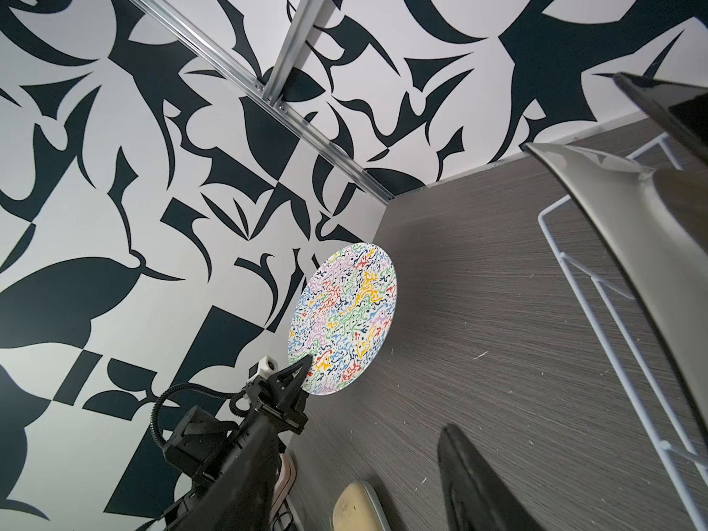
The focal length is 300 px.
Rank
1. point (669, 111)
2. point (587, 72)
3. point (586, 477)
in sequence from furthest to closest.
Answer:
point (587, 72), point (586, 477), point (669, 111)

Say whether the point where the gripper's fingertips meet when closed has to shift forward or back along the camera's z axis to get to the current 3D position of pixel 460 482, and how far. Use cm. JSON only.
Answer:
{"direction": "back", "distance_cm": 2.1}

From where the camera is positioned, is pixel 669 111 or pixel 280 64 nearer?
pixel 669 111

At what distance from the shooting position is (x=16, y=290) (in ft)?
1.759

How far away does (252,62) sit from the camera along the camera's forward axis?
666 mm

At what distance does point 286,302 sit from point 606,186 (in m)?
0.707

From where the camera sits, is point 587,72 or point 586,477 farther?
point 587,72

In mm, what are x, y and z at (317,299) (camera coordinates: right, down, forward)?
(-71, 62, 576)

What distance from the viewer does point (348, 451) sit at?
0.531m

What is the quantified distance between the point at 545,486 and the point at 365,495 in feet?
0.785

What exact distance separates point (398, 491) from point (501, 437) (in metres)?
0.172

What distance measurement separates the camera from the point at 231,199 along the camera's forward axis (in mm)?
713

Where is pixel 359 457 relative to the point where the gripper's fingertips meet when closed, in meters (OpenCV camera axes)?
(0.009, 0.254, 0.408)

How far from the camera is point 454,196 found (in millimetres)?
620

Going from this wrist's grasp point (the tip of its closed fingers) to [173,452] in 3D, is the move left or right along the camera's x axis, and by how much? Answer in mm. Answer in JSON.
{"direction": "left", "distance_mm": 245}

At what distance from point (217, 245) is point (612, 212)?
0.709 metres

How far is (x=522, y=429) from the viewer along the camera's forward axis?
324mm

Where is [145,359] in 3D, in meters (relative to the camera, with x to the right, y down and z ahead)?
(-0.435, 0.185, 0.629)

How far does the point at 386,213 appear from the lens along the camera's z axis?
84.0cm

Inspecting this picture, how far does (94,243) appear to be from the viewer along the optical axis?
0.589m

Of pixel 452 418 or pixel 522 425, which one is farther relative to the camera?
pixel 452 418

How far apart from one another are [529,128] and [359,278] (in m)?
0.377

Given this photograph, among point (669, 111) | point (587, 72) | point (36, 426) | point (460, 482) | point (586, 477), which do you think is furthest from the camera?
point (36, 426)

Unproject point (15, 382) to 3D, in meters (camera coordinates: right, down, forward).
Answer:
(-0.600, 0.195, 0.534)

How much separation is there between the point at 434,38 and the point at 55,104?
26.91 inches

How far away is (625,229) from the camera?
134 mm

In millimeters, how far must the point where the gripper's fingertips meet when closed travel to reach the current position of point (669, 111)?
207
